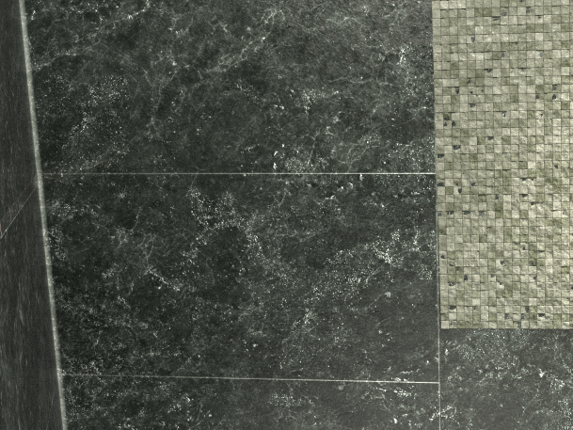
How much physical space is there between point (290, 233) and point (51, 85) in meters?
0.72

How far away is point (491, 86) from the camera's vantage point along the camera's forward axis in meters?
1.93

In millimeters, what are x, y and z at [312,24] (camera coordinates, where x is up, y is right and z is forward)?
(464, 66, 2031)

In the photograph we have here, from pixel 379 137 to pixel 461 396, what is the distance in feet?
2.31

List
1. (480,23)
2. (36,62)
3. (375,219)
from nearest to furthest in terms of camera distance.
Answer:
(480,23) → (375,219) → (36,62)

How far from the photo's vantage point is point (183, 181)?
2198mm

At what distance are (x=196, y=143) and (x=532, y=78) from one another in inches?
33.9

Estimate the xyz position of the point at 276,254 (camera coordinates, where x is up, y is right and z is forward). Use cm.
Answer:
(-10, -2, 217)

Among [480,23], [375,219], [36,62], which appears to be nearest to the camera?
[480,23]

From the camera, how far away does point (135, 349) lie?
232 cm

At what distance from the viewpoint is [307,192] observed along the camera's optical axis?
211cm

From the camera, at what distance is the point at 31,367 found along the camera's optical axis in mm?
1852

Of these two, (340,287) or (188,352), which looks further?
(188,352)

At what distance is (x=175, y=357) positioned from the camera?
2295mm

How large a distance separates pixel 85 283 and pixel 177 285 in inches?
10.0

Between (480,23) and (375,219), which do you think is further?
(375,219)

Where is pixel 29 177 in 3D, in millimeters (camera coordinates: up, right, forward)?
(90, -600, 2118)

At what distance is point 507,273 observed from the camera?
2.00 m

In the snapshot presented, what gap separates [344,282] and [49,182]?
0.81 meters

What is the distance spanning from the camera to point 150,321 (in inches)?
90.4

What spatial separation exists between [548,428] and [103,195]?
4.27ft

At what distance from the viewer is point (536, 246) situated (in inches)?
77.5

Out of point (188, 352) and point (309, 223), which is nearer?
point (309, 223)
